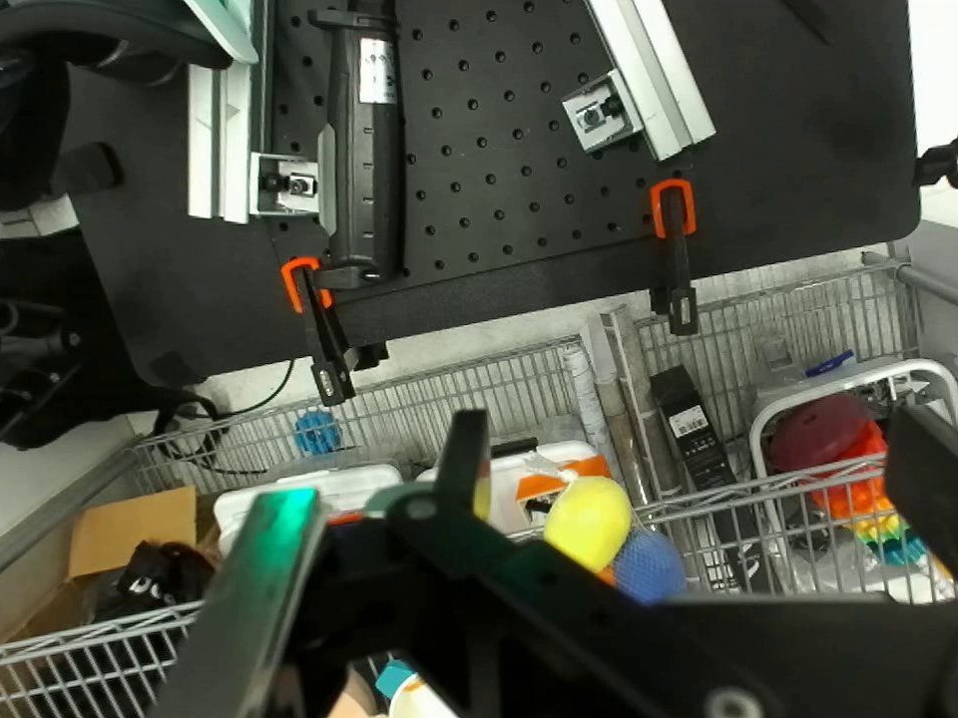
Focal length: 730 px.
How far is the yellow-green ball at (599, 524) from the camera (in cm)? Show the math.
Physical size: about 6.3 cm
Edge pixels: (558, 498), (625, 540)
Size in the image = sqrt((625 - 558)^2 + (540 - 498)^2) = 79 px
Distance from the camera = focal length * physical size / size in the image = 730 * 6.3 / 79 = 58.2 cm
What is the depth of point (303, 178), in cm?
51.4
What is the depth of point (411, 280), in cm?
54.2
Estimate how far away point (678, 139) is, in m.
0.496
